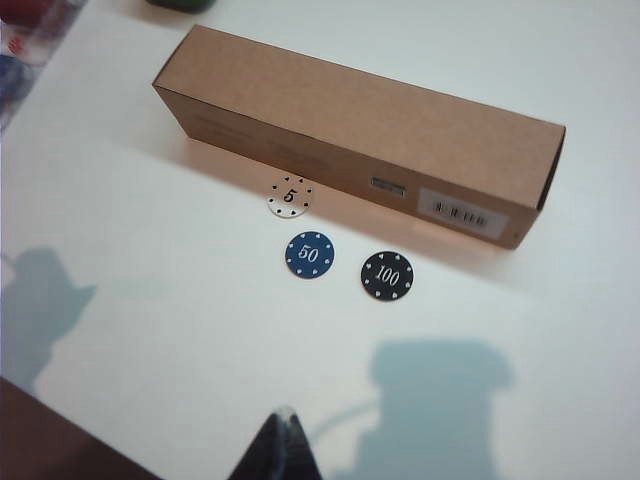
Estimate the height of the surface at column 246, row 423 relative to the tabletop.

0 mm

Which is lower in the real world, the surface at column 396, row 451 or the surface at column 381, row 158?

The surface at column 396, row 451

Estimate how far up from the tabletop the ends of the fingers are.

231 mm

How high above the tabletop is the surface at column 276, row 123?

66 mm

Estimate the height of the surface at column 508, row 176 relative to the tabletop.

66 mm

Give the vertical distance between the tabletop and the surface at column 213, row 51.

67 mm

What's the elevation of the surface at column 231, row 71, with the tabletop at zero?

67 mm

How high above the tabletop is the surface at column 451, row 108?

66 mm

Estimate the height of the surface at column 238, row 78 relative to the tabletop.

67 mm

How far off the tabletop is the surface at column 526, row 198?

66 mm

